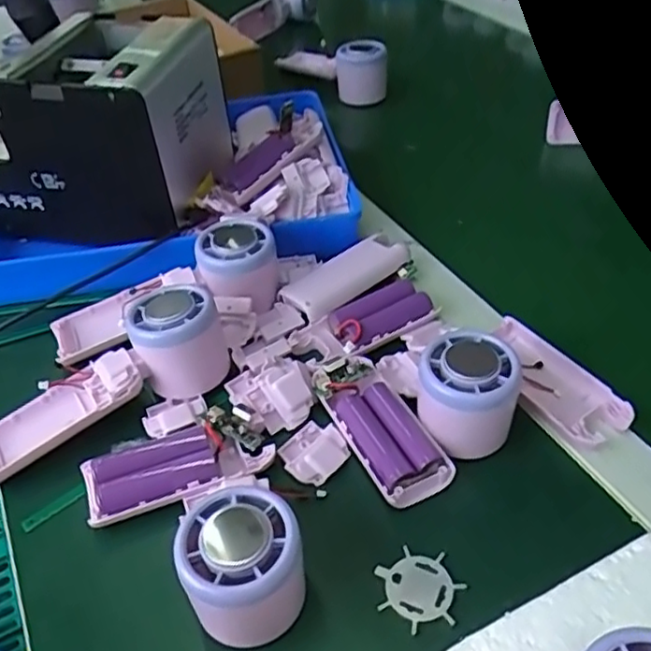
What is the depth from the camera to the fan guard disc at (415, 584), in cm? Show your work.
Opposite edges: (384, 588), (467, 588)
Actual size parallel to the image plane ≈ 4.1 cm
Apparent size = 467 − 384 = 83 px
Focal length ≈ 660 px
Depth = focal length × actual size ÷ apparent size = 660 × 4.1 ÷ 83 = 32.6 cm
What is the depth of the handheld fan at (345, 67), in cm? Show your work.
Opposite edges: (275, 64), (387, 49)
Actual size parallel to the image plane ≈ 13.2 cm
Apparent size = √((387 − 275)² + (64 − 49)²) = 113 px
Depth = focal length × actual size ÷ apparent size = 660 × 13.2 ÷ 113 = 77.1 cm
